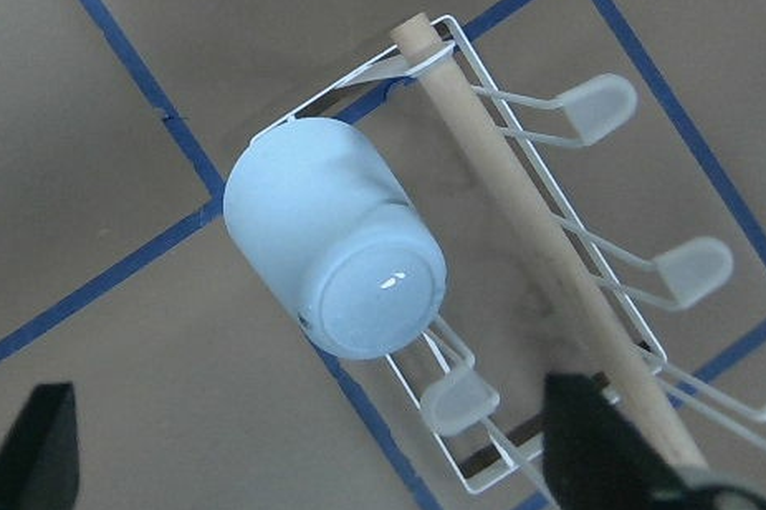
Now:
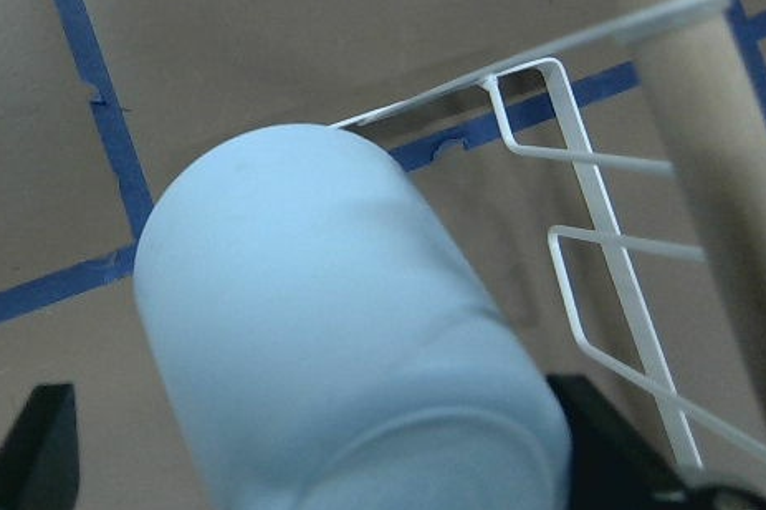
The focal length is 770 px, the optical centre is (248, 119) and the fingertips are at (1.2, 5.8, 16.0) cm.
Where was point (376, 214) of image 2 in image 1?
[339, 164]
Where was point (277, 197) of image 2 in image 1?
[288, 170]
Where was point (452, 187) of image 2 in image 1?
[399, 114]
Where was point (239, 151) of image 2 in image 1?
[263, 148]
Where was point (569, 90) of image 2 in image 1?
[462, 33]
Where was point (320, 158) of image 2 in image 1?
[307, 140]
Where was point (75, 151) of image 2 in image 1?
[161, 152]
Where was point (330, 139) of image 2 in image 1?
[310, 127]
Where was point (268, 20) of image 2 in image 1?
[258, 37]
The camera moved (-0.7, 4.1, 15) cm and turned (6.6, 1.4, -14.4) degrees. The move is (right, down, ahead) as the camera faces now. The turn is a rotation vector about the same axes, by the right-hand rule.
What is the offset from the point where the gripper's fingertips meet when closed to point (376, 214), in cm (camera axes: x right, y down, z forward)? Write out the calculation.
Same point in image 1: (339, 164)
Lens distortion: small
With the camera's turn undone = (339, 164) rotated by (-6.6, -1.4, 14.4) degrees = (296, 272)
Shift in x = 296 − 376 = -80 px
Pixels from centre = 296 − 248 = 48 px
Depth = (focal length × move right − pixels from centre × move ahead) / shift = (770 × (-0.7) − 48 × 15) / (-80) = (-539 − 720) / (-80) = -1259 / (-80) = 15.7 cm
Right of the camera = (x − centre x) × depth / focal length = (376 − 248) × 15.7 / 770 = 2.6 cm
Down from the camera = (y − centre y) × depth / focal length = (214 − 119) × 15.7 / 770 = 1.9 cm
Offset = (right, down, depth) − fingertips = (2.6, 1.9, 15.7) − (1.2, 5.8, 16.0) = (1.4, -3.9, -0.3) cm
Between the fingers? no
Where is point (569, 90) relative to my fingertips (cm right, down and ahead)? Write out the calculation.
Same point in image 1: (462, 33)
Lens distortion: small
With the camera's turn undone = (462, 33) rotated by (-6.6, -1.4, 14.4) degrees = (445, 174)
Shift in x = 445 − 569 = -124 px
Pixels from centre = 445 − 248 = 197 px
Depth = (focal length × move right − pixels from centre × move ahead) / shift = (770 × (-0.7) − 197 × 15) / (-124) = (-539 − 2955) / (-124) = -3494 / (-124) = 28.2 cm
Right of the camera = (x − centre x) × depth / focal length = (569 − 248) × 28.2 / 770 = 11.8 cm
Down from the camera = (y − centre y) × depth / focal length = (90 − 119) × 28.2 / 770 = -1.1 cm
Offset = (right, down, depth) − fingertips = (11.8, -1.1, 28.2) − (1.2, 5.8, 16.0) = (10.6, -6.9, 12.2) cm
Between the fingers? no
